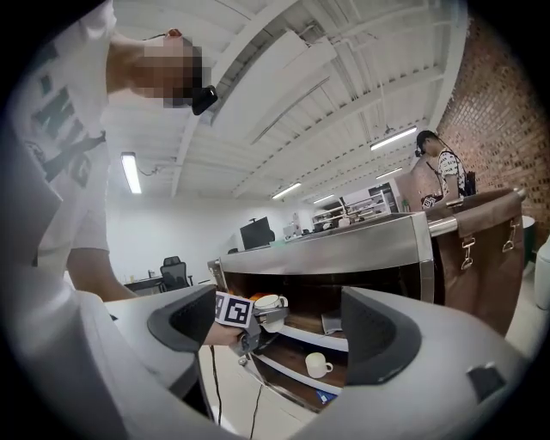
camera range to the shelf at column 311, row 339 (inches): 12
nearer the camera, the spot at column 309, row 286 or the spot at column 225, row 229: spot at column 309, row 286
